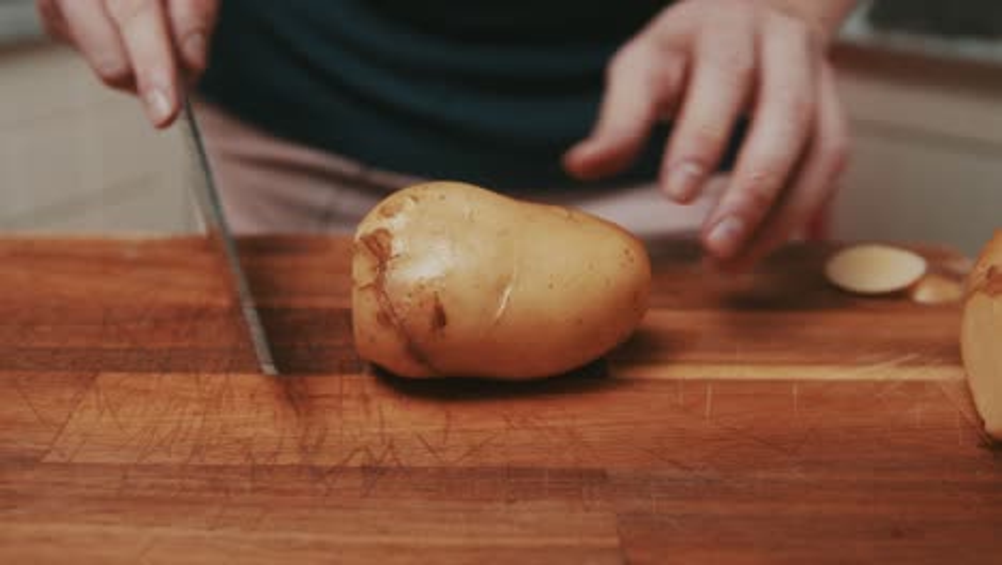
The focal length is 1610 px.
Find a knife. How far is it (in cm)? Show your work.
Pixel: (223, 238)
Opposite edges: (185, 97), (268, 373)
Apparent size = √((268 - 185)² + (373 - 97)²) = 288 px
True size ≈ 10.9 cm
Distance = focal length × true size / apparent size = 1610 × 10.9 / 288 = 60.9 cm
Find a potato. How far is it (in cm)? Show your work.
Pixel: (491, 285)
Opposite edges: (354, 279), (647, 289)
Apparent size = √((647 - 354)² + (289 - 279)²) = 293 px
True size ≈ 9.8 cm
Distance = focal length × true size / apparent size = 1610 × 9.8 / 293 = 53.8 cm
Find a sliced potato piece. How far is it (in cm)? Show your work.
Pixel: (874, 268)
Opposite edges: (825, 270), (925, 268)
Apparent size = √((925 - 825)² + (270 - 268)²) = 100 px
True size ≈ 4.0 cm
Distance = focal length × true size / apparent size = 1610 × 4.0 / 100 = 64.4 cm
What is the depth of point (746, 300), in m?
0.630
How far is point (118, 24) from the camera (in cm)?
59.8
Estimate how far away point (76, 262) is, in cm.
64.1
